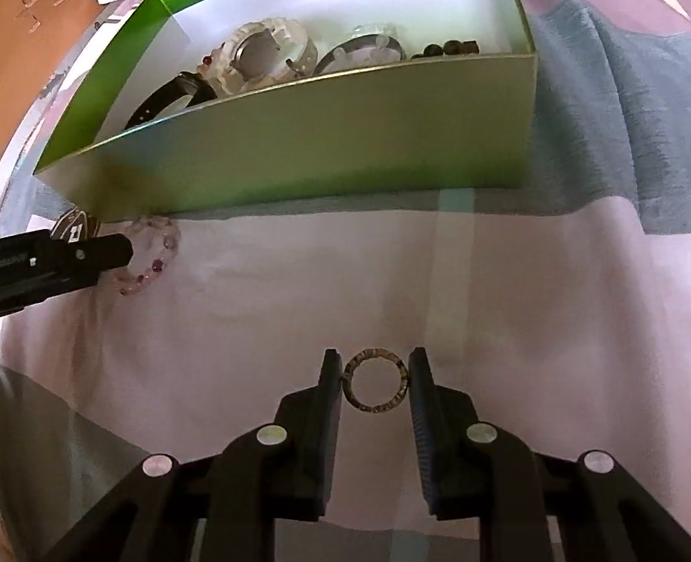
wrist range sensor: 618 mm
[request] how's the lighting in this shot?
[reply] fairly dim, with soft shadows
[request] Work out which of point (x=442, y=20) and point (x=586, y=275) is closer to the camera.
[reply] point (x=586, y=275)
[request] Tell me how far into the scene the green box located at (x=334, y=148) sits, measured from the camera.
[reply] 5.8 inches
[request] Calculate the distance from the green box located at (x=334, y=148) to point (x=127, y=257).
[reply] 5.5 inches
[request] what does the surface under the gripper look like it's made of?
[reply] woven fabric
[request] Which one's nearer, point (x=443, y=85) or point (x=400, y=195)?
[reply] point (x=443, y=85)
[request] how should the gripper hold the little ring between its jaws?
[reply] lightly, without squeezing hard
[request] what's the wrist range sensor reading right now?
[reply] The wrist range sensor reads 618 mm.
